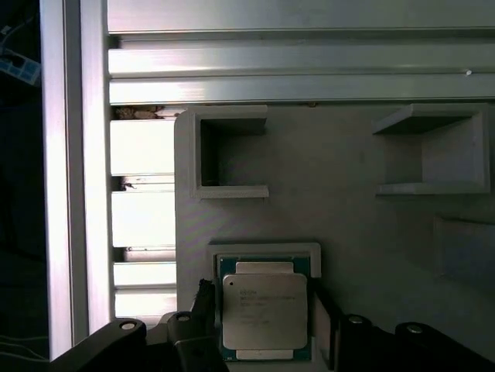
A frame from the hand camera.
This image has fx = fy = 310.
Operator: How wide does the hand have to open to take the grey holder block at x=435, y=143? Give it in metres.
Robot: Around 0.047m across.
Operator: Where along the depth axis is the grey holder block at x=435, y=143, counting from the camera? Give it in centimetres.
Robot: The grey holder block at x=435, y=143 sits about 15.4cm away.
